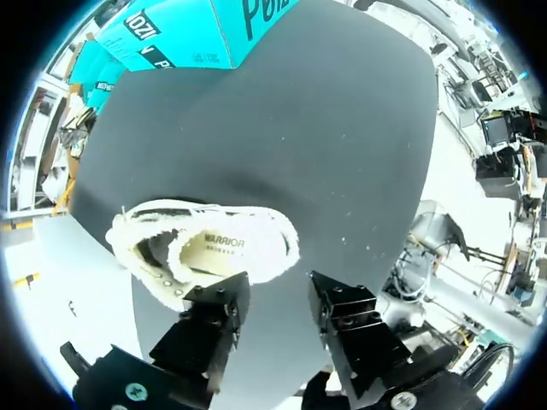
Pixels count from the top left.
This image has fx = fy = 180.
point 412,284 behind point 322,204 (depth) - 0.508 meters.
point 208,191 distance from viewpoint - 0.219 meters.
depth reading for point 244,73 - 0.212 meters.
